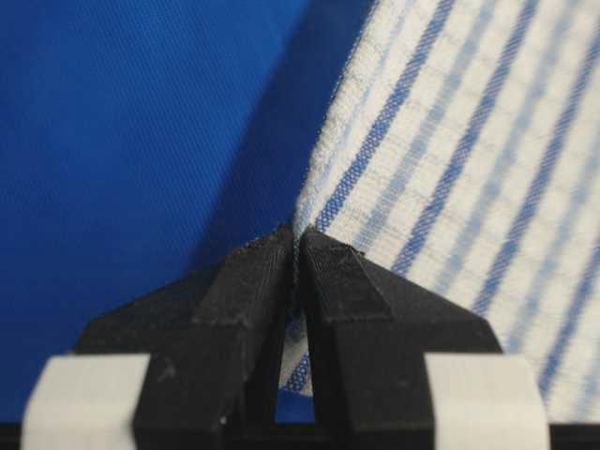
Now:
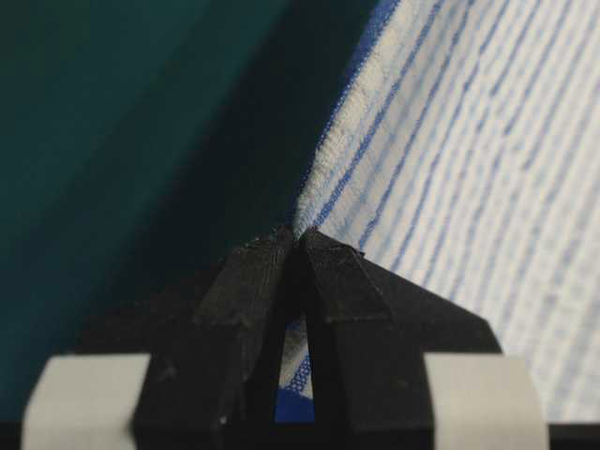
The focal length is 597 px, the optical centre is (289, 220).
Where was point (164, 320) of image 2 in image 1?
on the gripper
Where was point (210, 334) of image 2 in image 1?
on the gripper
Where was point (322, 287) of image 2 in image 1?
on the gripper
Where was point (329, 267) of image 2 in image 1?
on the gripper
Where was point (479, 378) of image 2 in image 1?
on the gripper
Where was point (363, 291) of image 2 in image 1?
on the gripper
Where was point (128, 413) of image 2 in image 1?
on the gripper
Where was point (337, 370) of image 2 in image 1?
on the gripper
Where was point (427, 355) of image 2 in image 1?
on the gripper
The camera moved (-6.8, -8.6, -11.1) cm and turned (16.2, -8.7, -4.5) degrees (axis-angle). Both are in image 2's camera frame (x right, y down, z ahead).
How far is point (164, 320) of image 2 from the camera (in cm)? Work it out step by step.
In image 1: it moves with the camera, so can't triangulate
Depth ≈ 9.4 cm
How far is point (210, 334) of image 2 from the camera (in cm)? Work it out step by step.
In image 1: it moves with the camera, so can't triangulate
Depth ≈ 9.0 cm
